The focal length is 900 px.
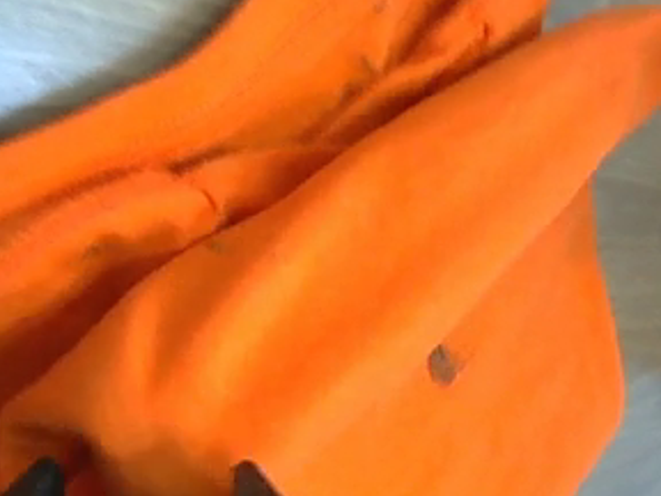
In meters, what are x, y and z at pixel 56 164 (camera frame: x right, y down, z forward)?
(-0.051, -0.016, 0.164)

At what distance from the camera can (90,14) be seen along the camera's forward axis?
0.581ft

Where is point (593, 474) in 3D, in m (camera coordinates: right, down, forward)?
(0.126, 0.110, 0.450)

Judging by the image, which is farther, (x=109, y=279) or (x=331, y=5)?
(x=331, y=5)

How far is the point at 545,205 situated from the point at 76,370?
126 millimetres

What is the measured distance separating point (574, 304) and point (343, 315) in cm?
17.0

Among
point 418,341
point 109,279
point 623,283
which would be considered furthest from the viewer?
point 623,283

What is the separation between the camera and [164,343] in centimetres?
15.9

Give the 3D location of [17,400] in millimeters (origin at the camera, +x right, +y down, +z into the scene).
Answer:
(-54, 26, 148)

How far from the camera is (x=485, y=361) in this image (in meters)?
0.289

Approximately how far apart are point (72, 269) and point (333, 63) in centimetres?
8.7

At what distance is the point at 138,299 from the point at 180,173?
0.035 meters

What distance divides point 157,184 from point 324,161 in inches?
1.83

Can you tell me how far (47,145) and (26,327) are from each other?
0.034m

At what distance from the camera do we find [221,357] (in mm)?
162

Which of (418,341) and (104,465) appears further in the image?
(418,341)

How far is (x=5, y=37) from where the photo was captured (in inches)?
6.42

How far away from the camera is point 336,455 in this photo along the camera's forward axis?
23.1cm

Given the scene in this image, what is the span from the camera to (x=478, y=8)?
24.6 cm

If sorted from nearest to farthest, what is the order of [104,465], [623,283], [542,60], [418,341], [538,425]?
[104,465] → [418,341] → [542,60] → [538,425] → [623,283]

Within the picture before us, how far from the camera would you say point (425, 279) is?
19.8 centimetres

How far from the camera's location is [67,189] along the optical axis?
0.168 metres
